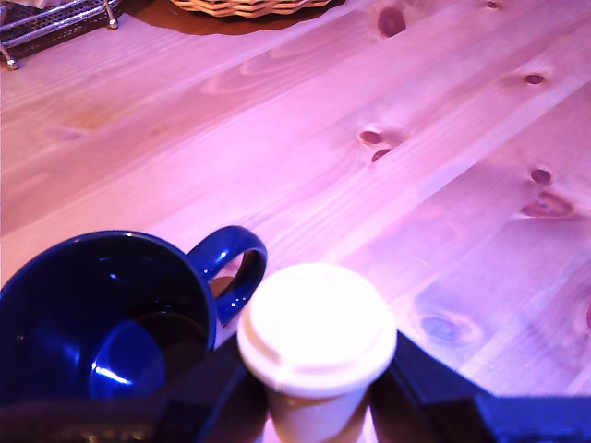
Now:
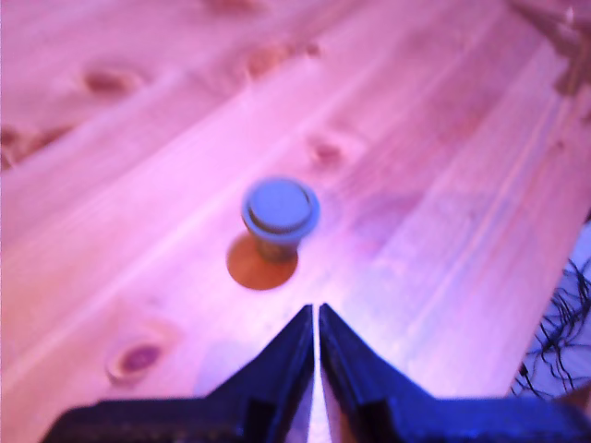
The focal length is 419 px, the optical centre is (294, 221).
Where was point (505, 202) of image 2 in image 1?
out of view
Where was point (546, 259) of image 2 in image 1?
out of view
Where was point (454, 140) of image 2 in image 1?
out of view
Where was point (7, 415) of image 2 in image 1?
out of view
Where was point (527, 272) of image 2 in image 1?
out of view
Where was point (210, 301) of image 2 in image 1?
out of view
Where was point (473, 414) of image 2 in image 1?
on the gripper
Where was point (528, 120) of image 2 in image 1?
out of view
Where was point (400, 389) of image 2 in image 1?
on the gripper
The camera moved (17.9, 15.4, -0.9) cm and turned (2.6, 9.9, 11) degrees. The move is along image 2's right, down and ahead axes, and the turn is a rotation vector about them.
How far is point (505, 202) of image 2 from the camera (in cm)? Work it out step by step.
In image 1: out of view, so can't triangulate
Estimated depth ≈ 26.0 cm
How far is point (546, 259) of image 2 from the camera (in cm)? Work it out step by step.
In image 1: out of view, so can't triangulate
Estimated depth ≈ 24.0 cm
